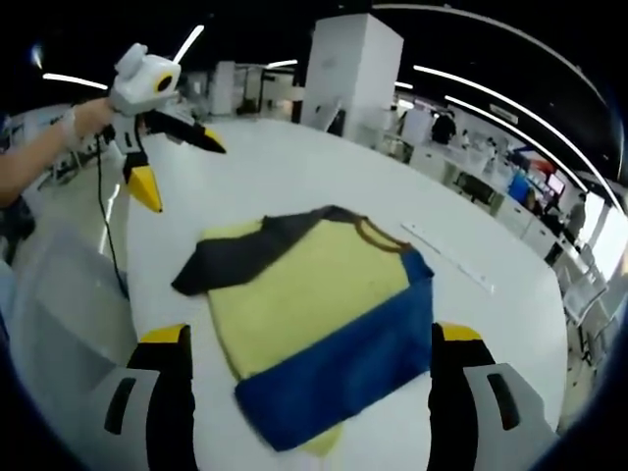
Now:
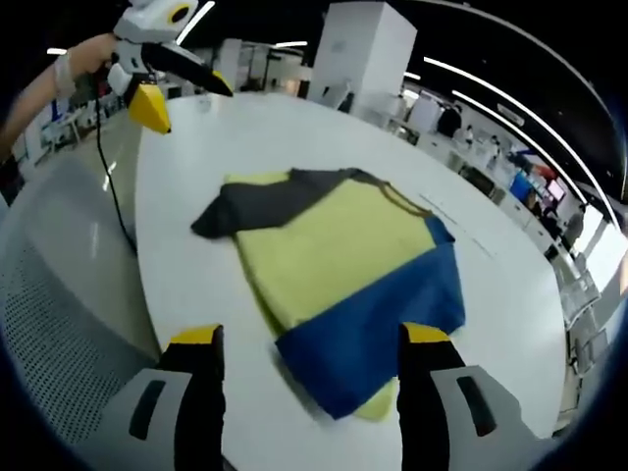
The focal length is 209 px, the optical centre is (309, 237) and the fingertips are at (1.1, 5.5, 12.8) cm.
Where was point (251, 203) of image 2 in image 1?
[222, 260]
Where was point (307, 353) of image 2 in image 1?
[257, 400]
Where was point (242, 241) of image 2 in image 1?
[212, 299]
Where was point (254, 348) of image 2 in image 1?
[220, 392]
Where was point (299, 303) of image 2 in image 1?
[257, 356]
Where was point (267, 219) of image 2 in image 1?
[235, 276]
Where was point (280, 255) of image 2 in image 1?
[245, 310]
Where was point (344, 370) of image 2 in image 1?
[295, 413]
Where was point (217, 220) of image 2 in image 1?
[192, 278]
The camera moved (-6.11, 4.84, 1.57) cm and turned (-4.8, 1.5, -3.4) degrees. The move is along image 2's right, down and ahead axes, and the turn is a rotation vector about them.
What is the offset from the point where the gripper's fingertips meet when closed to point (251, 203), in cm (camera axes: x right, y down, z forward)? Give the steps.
Same point in image 1: (222, 260)
Lens distortion: too large to triangulate
Depth ≈ 27.8 cm
Right of the camera ≈ -8.0 cm
Down from the camera ≈ -4.6 cm
Offset = (right, down, depth) − fingertips = (-8.0, -4.6, 27.8) − (1.1, 5.5, 12.8) = (-9.1, -10.1, 15.0) cm
Is that point where the fingertips would close? no
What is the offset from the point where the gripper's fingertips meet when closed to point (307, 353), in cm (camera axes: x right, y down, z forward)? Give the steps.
Same point in image 1: (257, 400)
Lens distortion: too large to triangulate
Depth ≈ 14.6 cm
Right of the camera ≈ -0.2 cm
Down from the camera ≈ 9.2 cm
Offset = (right, down, depth) − fingertips = (-0.2, 9.2, 14.6) − (1.1, 5.5, 12.8) = (-1.3, 3.7, 1.8) cm
Is that point where the fingertips would close? no
